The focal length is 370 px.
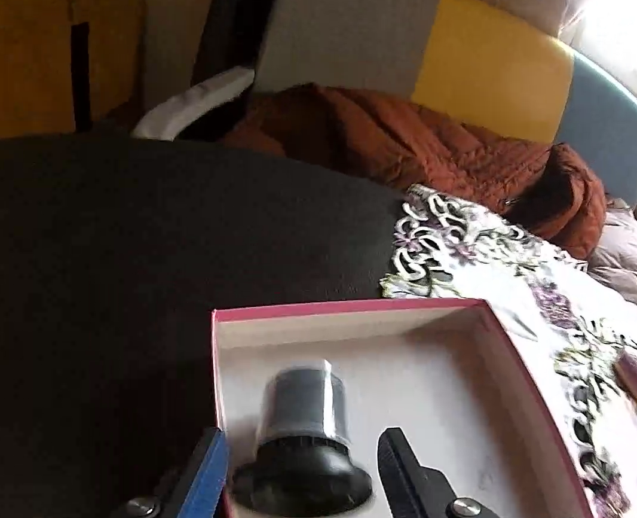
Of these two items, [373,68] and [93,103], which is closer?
[373,68]

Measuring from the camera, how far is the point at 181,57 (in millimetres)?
1073

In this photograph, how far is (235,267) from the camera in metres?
0.260

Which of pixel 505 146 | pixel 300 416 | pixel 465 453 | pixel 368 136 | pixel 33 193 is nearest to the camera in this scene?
pixel 300 416

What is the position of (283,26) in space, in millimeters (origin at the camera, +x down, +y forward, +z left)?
(-575, 767, 74)

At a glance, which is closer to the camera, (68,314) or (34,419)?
(34,419)

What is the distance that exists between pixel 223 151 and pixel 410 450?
0.384 meters

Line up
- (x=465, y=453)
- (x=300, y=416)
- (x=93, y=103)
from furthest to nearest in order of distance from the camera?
(x=93, y=103)
(x=465, y=453)
(x=300, y=416)

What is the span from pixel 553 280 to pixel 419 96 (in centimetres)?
59.4

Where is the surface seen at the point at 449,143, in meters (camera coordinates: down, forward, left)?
(-0.236, 0.674, -0.255)

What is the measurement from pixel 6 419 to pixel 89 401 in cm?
5.8

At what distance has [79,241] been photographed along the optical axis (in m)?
0.255

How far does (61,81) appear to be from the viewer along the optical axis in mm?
711

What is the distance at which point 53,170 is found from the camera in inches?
13.23

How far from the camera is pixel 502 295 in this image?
303mm

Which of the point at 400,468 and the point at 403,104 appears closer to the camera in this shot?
the point at 400,468

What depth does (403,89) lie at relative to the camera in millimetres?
790

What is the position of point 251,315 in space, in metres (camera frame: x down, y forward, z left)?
(0.030, 0.196, 0.036)

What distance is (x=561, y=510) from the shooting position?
5.64 inches

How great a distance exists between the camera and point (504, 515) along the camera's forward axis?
149mm

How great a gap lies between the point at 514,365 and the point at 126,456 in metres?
0.235

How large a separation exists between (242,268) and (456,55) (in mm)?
785

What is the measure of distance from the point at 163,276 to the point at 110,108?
1.010m
